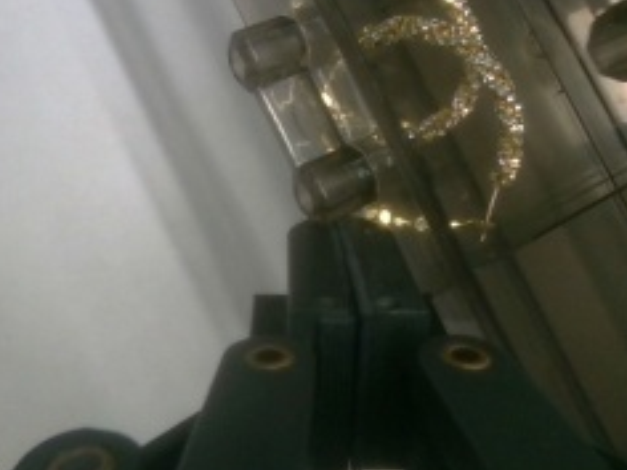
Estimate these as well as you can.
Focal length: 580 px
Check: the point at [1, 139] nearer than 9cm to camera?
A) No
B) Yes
A)
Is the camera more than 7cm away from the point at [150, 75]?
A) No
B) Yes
B)
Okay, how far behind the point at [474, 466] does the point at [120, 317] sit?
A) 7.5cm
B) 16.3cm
A)
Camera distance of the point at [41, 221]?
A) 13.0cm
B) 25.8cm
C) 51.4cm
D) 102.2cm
A)
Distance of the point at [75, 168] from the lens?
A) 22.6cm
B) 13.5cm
B)
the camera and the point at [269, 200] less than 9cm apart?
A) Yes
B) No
B)
